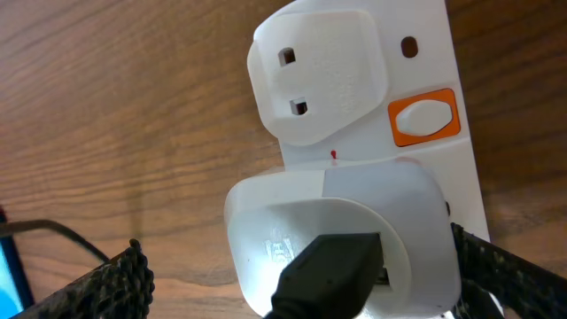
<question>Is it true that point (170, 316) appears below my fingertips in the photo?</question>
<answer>Yes.</answer>
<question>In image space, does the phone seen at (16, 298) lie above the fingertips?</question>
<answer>No.</answer>
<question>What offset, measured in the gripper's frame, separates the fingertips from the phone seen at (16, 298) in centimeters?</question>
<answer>25.1 centimetres to the left, 16.2 centimetres down and 11.8 centimetres forward in the hand's frame.</answer>
